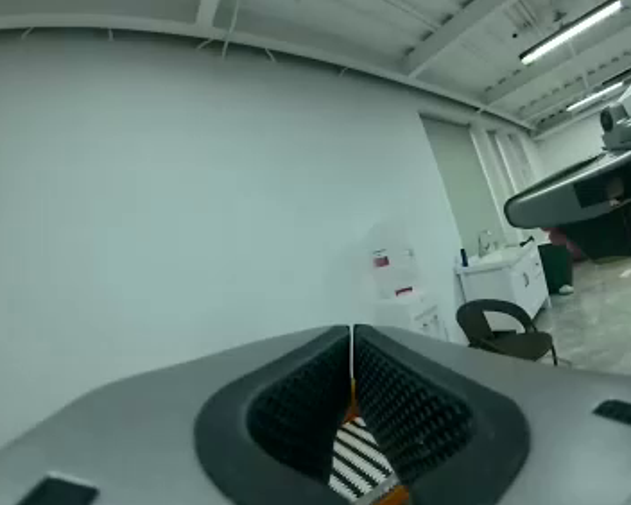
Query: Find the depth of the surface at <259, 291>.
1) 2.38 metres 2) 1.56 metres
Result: 2
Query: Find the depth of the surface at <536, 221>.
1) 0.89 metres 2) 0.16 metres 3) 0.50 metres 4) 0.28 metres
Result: 2
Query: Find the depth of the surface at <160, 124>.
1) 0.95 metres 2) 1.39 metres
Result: 2
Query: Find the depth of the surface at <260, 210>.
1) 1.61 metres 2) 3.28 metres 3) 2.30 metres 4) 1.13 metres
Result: 1
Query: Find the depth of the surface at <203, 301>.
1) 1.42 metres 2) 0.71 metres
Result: 1
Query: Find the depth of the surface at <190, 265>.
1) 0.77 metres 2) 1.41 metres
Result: 2
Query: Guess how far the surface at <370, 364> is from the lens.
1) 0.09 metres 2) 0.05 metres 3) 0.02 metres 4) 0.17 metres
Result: 1
